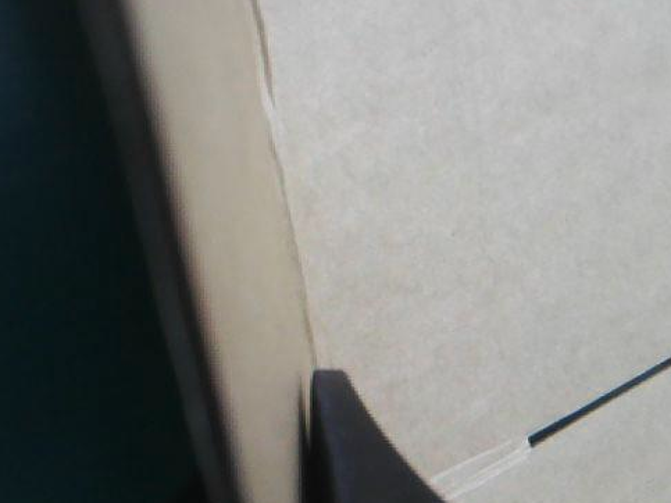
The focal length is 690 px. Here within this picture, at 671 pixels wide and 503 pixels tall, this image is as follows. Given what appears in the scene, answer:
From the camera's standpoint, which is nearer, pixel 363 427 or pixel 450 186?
pixel 363 427

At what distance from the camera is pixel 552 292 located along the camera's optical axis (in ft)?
0.688

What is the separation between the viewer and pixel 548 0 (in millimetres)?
190

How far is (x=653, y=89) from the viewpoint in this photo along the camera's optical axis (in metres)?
0.212

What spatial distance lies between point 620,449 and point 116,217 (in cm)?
18.0

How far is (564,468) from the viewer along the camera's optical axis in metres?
0.226

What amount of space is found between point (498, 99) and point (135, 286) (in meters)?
0.108

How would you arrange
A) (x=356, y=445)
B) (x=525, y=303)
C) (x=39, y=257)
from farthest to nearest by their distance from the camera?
1. (x=525, y=303)
2. (x=39, y=257)
3. (x=356, y=445)

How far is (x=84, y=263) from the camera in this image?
151mm

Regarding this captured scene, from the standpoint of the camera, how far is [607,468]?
23.4cm

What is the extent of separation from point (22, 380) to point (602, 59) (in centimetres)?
17.5

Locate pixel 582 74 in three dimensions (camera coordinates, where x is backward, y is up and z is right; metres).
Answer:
(-0.199, 0.050, 0.069)

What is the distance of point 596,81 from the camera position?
202mm

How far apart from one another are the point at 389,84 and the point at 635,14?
8.2 centimetres

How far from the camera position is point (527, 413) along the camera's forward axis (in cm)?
21.5

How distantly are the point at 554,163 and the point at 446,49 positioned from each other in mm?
49

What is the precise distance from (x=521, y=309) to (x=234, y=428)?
0.426 ft

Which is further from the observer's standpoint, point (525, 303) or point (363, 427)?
point (525, 303)

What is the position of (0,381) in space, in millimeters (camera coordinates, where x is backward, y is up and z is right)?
(-149, -29, -74)

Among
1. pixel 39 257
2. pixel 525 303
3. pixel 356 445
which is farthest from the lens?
pixel 525 303

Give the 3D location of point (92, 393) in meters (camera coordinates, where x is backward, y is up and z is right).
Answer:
(-0.158, -0.033, -0.057)

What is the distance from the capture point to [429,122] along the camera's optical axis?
181 mm

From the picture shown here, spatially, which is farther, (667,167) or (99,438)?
(667,167)
